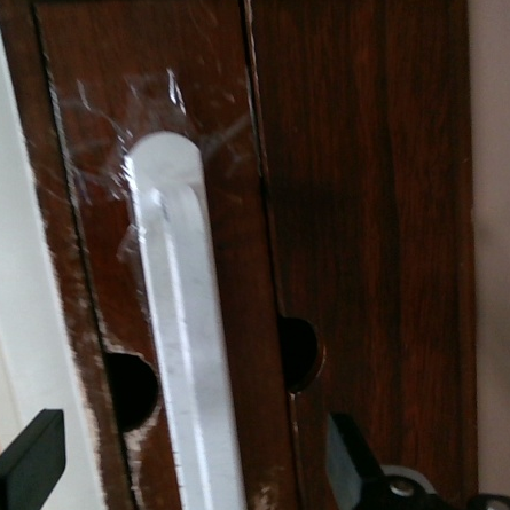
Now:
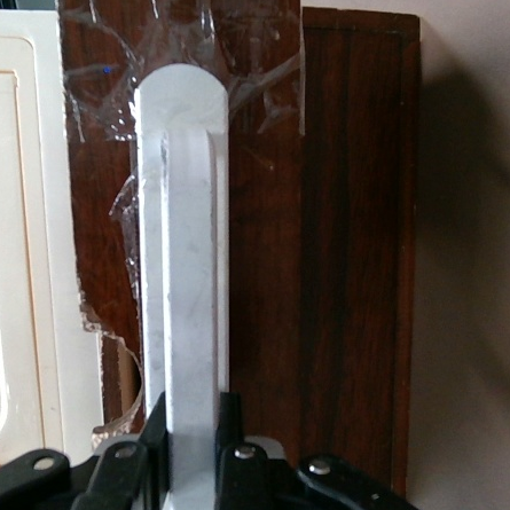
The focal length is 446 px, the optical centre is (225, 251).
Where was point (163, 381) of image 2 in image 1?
moved
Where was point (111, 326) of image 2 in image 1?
moved
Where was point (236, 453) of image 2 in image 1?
on the gripper
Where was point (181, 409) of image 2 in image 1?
moved
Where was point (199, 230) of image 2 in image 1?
moved
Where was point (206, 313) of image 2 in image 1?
moved
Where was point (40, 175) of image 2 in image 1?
out of view
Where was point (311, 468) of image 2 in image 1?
on the gripper
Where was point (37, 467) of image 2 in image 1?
on the gripper
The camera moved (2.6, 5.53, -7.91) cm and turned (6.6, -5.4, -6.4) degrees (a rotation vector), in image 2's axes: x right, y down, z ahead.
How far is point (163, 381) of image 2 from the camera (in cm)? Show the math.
Match in image 1: it moved, so can't triangulate
Depth by eye: about 14.4 cm
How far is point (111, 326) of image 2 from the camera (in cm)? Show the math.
Match in image 1: it moved, so can't triangulate
Depth by eye: about 16.0 cm
